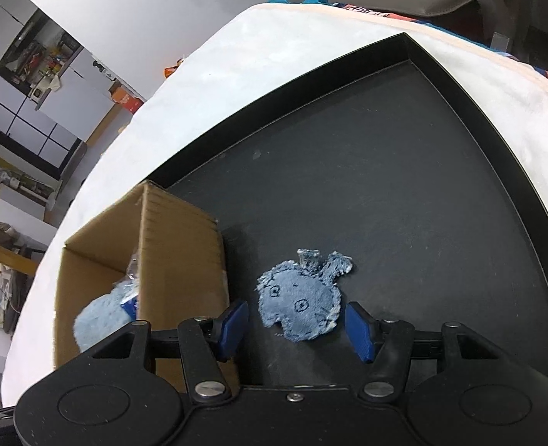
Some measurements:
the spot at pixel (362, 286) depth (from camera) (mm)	175
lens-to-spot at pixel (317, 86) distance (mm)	248
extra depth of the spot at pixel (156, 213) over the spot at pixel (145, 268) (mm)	25
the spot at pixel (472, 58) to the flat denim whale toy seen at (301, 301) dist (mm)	259
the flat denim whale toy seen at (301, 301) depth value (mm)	180
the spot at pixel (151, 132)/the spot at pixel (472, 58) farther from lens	spot at pixel (151, 132)
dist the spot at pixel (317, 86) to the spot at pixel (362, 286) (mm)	186
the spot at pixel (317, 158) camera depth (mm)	233
